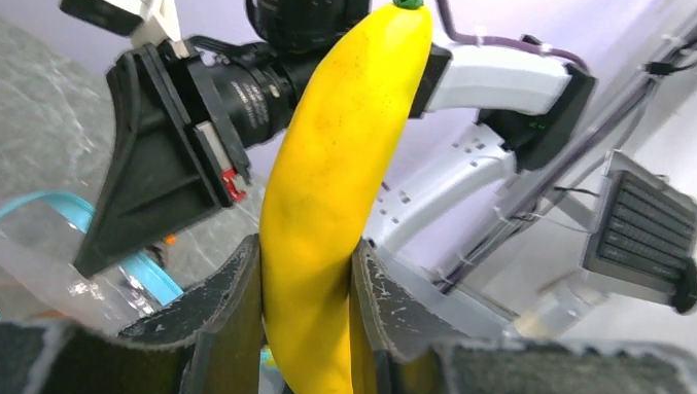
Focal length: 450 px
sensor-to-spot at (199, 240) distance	584 mm
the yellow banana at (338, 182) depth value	115 mm
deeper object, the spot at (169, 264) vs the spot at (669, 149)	the spot at (669, 149)
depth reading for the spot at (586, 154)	756 mm
